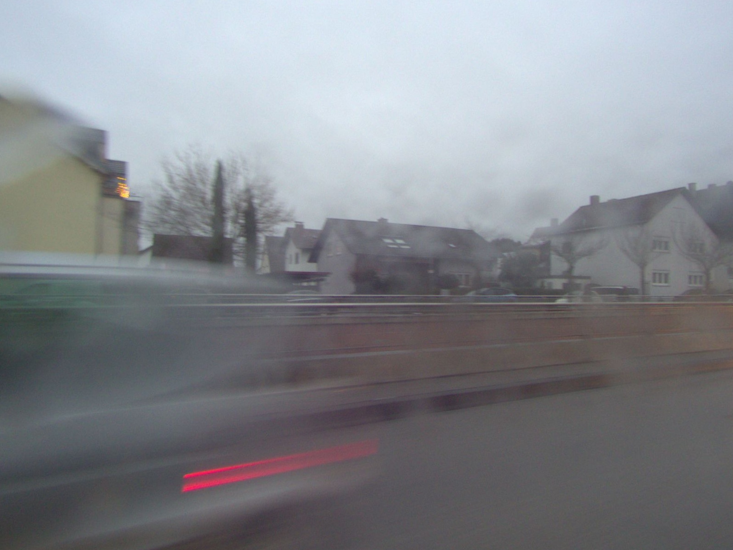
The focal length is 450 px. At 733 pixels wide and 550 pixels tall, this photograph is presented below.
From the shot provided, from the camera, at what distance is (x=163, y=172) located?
81.6ft

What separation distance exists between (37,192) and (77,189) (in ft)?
4.90

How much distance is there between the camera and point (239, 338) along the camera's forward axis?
9.30 feet

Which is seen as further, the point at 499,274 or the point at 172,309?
the point at 499,274

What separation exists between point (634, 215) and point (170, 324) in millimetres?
45731

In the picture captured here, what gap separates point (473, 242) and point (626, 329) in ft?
39.3

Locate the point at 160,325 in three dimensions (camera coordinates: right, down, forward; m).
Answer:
(-0.89, 0.21, 1.92)

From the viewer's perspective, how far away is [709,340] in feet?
34.9

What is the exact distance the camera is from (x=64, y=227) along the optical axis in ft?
63.8

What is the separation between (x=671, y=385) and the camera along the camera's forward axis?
7162mm

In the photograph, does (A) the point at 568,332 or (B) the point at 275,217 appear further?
(B) the point at 275,217

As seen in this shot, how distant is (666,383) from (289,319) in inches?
285

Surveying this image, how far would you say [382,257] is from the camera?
3991 cm

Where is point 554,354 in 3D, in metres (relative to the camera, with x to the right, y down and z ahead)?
(3.19, 1.31, 7.88)

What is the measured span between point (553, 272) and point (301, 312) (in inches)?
1934

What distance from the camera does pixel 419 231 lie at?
47.0 meters

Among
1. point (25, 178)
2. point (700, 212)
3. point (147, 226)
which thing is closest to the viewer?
point (147, 226)

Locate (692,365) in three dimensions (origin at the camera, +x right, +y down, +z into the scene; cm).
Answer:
(607, 163, 871)

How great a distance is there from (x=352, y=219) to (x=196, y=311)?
4375 cm

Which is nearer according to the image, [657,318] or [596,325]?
[596,325]

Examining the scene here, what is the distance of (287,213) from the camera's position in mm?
27264

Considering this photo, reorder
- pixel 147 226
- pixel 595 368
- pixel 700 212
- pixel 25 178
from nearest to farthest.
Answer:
pixel 595 368, pixel 147 226, pixel 25 178, pixel 700 212

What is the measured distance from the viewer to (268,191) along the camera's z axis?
1120 inches
